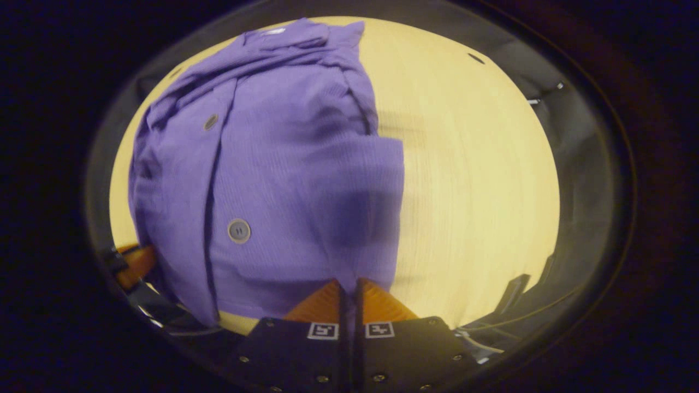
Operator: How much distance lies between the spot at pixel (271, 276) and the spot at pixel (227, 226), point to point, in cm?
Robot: about 6.2 cm
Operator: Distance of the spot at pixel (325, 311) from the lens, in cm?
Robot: about 8.6 cm
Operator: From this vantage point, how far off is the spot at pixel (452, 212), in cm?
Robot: about 14.8 cm
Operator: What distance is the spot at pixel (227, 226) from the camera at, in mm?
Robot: about 125 mm
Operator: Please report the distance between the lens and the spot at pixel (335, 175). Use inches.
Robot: about 5.0 in
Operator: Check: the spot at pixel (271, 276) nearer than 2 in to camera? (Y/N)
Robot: N
